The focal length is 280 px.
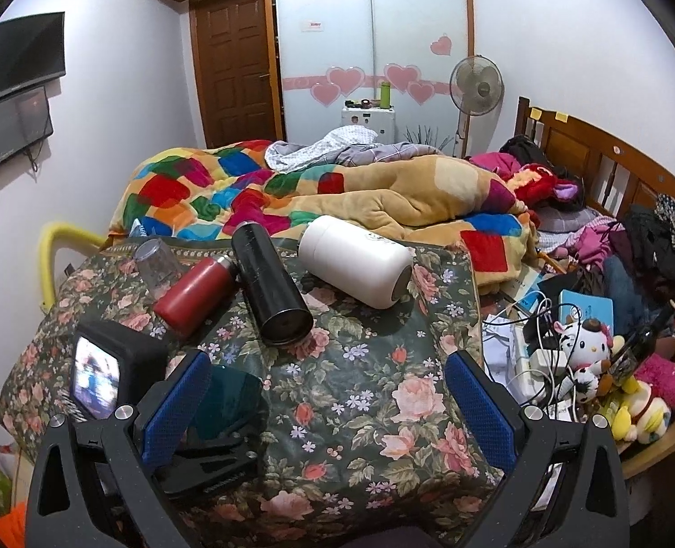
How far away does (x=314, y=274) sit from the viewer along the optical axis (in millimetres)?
378

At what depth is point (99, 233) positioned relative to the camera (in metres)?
1.223

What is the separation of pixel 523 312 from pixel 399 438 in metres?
0.543

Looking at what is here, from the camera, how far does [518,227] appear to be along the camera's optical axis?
0.625m

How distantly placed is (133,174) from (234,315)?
1.010 metres

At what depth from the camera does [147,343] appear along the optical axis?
0.361 feet

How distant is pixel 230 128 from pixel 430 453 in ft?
10.041

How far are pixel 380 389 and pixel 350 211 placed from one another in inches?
20.24

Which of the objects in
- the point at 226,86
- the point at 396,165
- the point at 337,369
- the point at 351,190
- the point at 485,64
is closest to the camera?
the point at 337,369

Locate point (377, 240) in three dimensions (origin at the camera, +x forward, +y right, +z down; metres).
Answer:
(0.328, 0.047, -0.039)

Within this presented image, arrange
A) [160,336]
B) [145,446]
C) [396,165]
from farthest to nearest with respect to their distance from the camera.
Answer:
1. [396,165]
2. [160,336]
3. [145,446]

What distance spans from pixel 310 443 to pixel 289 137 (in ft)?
7.356

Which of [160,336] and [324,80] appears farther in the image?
[324,80]

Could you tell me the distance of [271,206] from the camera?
0.767 metres

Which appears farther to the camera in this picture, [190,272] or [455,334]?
[455,334]

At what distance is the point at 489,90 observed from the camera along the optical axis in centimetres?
130.1

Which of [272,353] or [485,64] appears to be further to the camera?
[485,64]

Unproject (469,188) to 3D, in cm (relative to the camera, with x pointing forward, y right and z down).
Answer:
(65.4, 35.0, -22.4)

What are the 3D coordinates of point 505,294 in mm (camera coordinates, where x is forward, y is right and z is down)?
(625, 434, 51)

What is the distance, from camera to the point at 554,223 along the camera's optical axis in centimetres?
81.4

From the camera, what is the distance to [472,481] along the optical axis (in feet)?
0.646

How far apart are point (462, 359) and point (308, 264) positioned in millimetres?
280

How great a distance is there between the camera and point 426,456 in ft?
0.719
